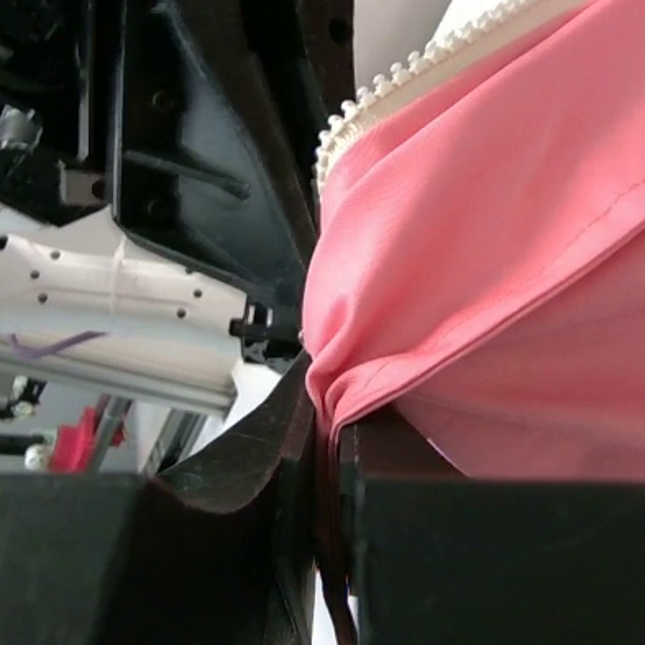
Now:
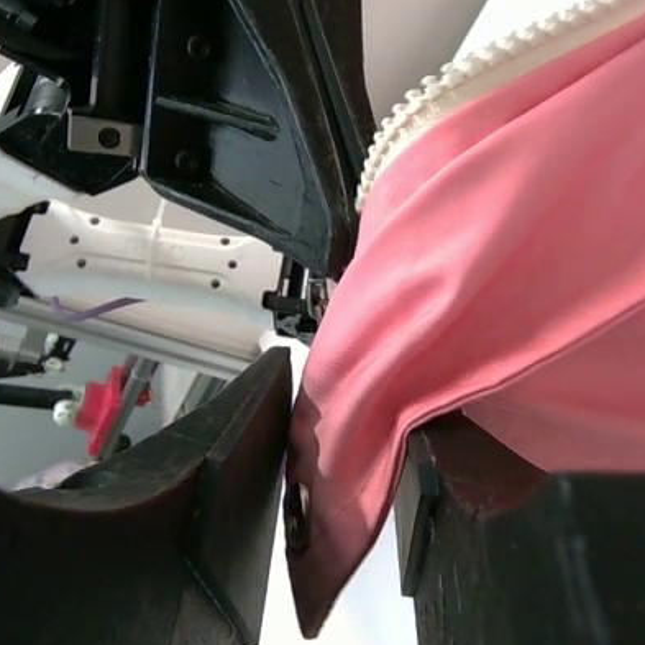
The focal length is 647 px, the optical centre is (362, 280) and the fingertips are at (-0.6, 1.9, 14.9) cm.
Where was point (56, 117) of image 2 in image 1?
[26, 150]
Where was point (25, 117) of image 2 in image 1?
out of view
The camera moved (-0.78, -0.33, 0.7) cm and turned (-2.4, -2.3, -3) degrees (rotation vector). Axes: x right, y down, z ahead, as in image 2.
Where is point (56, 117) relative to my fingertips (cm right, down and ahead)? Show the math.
Match in image 1: (26, 150)
Lens distortion: small
With the camera's turn undone = (26, 150) rotated by (2.4, 2.3, 3) degrees = (63, 108)
Parallax in y = 108 - 117 = -9 px, too small to triangulate
Depth by eye ≈ 28.6 cm
Right of the camera ≈ -13.7 cm
Down from the camera ≈ -7.3 cm
From the fingertips = (right, down, depth) - fingertips = (-13.7, -7.3, 28.6) - (-0.6, 1.9, 14.9) = (-13.1, -9.2, 13.7) cm
Would closing now pinch that exact spot? no
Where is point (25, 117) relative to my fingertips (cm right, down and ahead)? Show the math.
Match in image 1: out of view, so can't triangulate
Depth by eye ≈ 29.4 cm
Right of the camera ≈ -15.5 cm
Down from the camera ≈ -7.5 cm
From the fingertips = (right, down, depth) - fingertips = (-15.5, -7.5, 29.4) - (-0.6, 1.9, 14.9) = (-14.9, -9.4, 14.5) cm
Would closing now pinch that exact spot? no
